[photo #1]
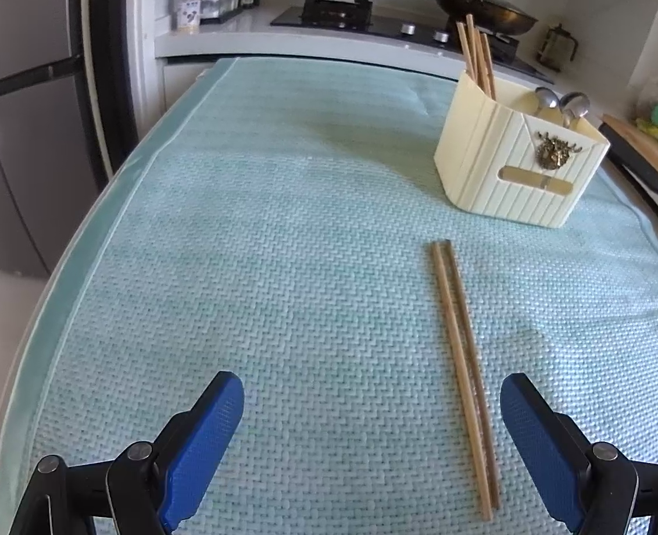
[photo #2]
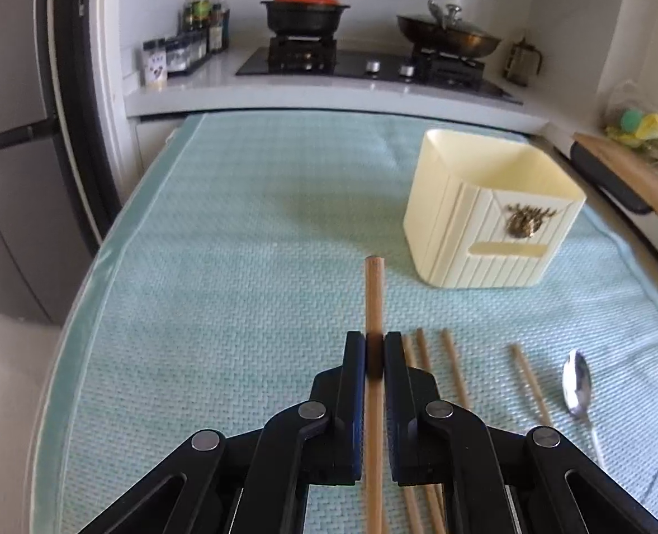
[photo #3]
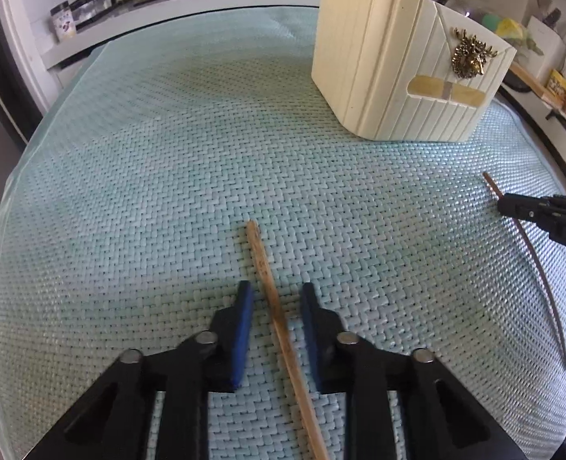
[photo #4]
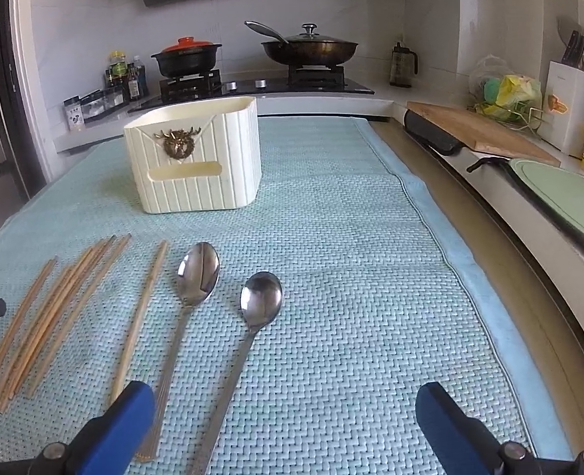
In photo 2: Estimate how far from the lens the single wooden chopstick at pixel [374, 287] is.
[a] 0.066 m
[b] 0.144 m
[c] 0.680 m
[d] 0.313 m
[b]
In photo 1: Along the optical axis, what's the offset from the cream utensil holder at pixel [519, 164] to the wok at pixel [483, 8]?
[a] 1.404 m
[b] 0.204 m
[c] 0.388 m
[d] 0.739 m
[c]
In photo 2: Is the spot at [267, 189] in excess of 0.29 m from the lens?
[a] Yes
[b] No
[a]
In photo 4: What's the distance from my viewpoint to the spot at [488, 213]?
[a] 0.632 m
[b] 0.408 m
[b]
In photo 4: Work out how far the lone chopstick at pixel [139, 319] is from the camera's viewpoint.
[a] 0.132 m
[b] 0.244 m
[b]
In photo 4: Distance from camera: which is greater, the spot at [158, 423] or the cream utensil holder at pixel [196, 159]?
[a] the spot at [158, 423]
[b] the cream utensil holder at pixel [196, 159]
[b]
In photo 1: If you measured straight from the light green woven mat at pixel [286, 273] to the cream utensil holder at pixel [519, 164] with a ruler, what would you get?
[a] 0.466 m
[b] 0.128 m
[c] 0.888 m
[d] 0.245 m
[d]
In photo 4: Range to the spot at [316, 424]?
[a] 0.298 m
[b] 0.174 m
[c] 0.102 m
[b]
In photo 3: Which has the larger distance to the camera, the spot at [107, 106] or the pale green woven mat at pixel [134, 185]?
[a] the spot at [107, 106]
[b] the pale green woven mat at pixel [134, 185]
[a]
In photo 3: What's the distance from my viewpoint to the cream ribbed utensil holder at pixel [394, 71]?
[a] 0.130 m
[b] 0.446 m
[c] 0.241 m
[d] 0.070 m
[a]
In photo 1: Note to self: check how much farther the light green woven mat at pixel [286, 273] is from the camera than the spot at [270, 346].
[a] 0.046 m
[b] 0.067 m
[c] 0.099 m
[a]
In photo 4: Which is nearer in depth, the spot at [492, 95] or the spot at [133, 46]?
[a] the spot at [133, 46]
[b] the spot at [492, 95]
[b]
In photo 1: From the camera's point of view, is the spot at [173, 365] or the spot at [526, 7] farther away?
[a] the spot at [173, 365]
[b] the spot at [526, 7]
[b]
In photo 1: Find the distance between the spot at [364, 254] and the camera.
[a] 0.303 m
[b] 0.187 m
[a]
